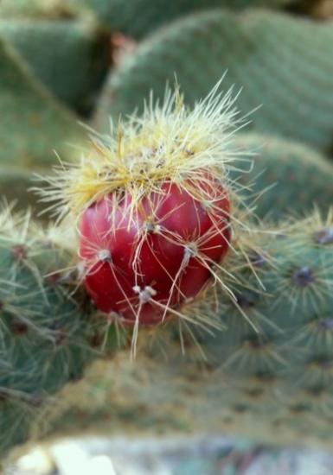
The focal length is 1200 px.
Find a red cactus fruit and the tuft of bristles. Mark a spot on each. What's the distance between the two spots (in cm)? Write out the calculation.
Red cactus fruit: pixel (154, 247), depth ≈ 27.8 cm
Tuft of bristles: pixel (150, 152), depth ≈ 28.9 cm
Gap across the image ≈ 2.3 cm
Depth gap = 28.9 − 27.8 = 1.1 cm
Straight-line distance = √(gap across the image² + depth gap²) = √(2.3² + 1.1²) = 2.5 cm
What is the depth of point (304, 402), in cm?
38.4
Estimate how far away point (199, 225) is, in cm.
28.0
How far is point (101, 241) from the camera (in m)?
0.28
